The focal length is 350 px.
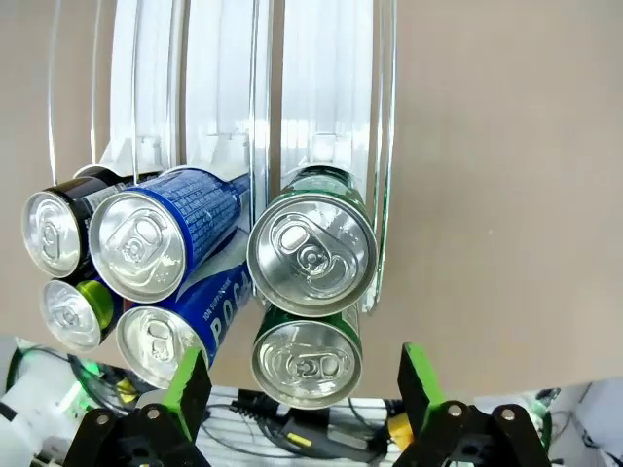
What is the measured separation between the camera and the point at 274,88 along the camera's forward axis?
243mm

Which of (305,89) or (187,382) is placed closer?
(187,382)

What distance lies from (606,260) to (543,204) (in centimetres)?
11.1

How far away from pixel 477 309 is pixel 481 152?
0.458 feet

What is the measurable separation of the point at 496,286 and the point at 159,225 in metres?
0.28

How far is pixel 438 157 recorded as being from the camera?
0.834ft

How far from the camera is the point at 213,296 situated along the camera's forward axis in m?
0.18

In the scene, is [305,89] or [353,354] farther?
[305,89]

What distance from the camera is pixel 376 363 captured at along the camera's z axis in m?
0.32

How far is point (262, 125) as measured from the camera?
0.25 m

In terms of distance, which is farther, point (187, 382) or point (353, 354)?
point (353, 354)

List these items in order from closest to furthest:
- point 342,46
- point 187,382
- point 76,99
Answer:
point 187,382 < point 342,46 < point 76,99

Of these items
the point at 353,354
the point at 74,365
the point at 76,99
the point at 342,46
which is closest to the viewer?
the point at 353,354

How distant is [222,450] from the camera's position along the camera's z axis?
1.907 feet

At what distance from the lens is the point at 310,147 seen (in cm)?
25.4

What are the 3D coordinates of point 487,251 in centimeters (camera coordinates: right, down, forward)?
(14.8, 0.7, 27.6)

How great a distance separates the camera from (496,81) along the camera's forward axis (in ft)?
0.76

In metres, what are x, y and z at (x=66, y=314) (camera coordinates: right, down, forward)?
(-0.151, 0.043, 0.177)

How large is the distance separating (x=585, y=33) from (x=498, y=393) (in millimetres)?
373

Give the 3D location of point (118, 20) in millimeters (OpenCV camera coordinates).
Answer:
(-164, -188, 224)

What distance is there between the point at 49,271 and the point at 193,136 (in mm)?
146

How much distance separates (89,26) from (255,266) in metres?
0.29

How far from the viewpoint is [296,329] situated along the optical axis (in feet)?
0.48
